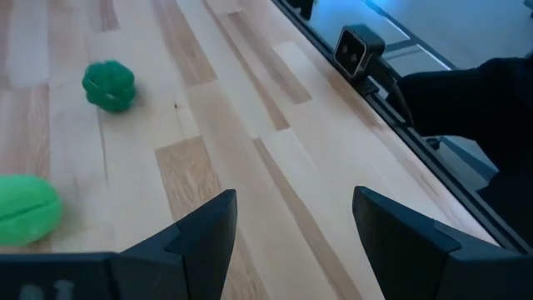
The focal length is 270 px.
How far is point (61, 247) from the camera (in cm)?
20.4
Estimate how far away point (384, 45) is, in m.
0.289
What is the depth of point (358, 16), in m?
2.204
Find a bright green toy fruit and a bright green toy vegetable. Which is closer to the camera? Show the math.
Bright green toy fruit: pixel (30, 202), depth ≈ 18.4 cm
Bright green toy vegetable: pixel (108, 78), depth ≈ 25.7 cm
Compare the depths: 18.4 < 25.7
Closer: bright green toy fruit
